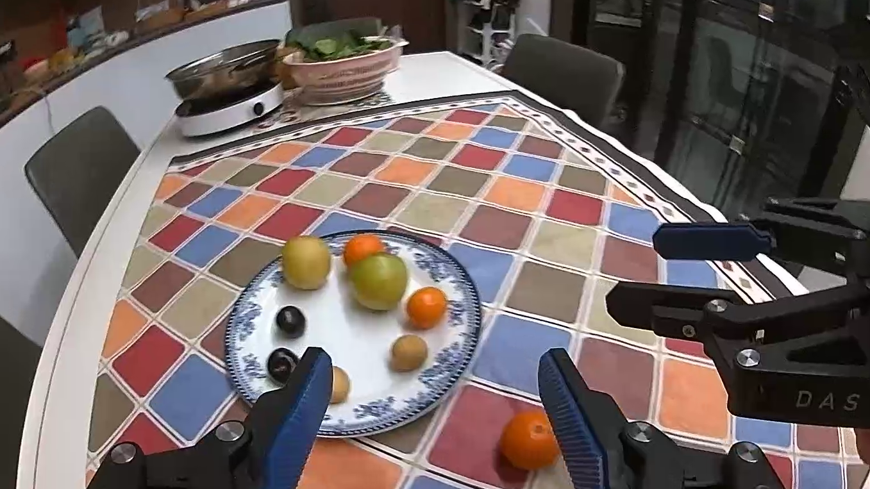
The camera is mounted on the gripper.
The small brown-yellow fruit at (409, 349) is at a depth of 27.6 cm.
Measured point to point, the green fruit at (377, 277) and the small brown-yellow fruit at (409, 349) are 6.5 cm apart.
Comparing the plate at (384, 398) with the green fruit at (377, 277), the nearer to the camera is the plate.
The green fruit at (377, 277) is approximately 4.5 cm in width.
